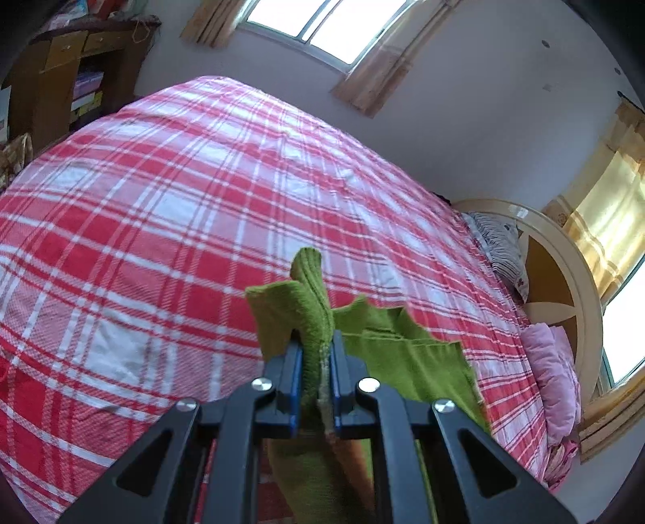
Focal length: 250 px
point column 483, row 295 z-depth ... 0.66 metres.
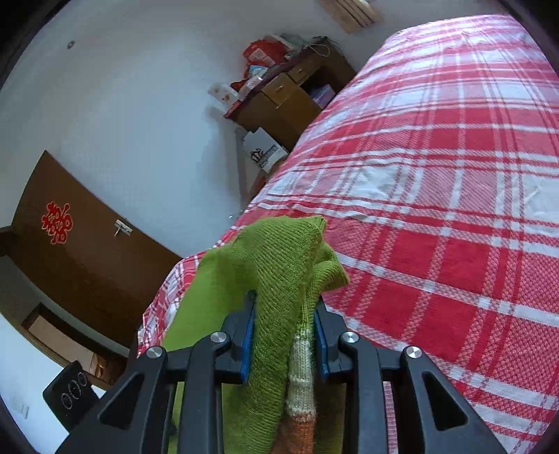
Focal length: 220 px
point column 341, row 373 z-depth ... 0.06 metres.
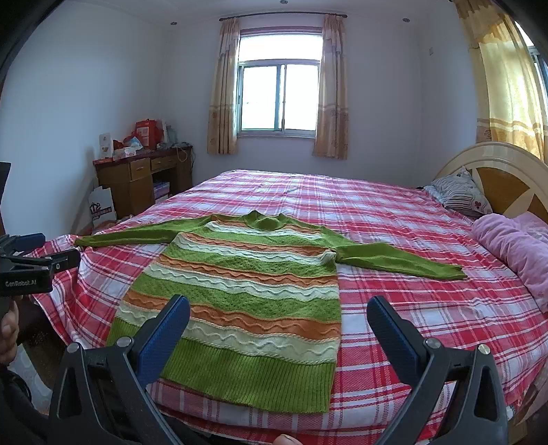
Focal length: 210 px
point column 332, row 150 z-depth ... 2.10 metres.
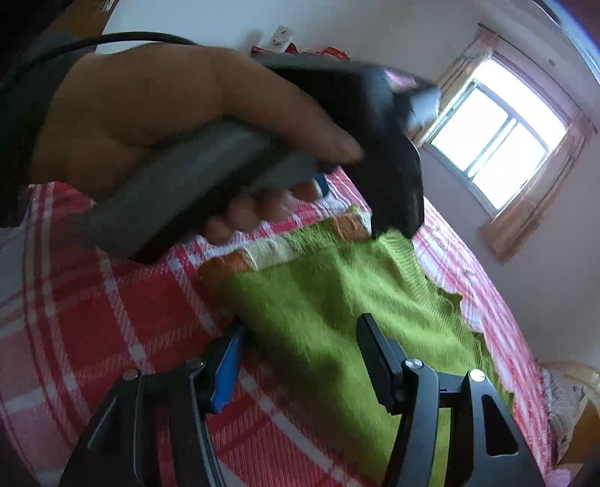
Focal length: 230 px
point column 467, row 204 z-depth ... 1.56 metres.
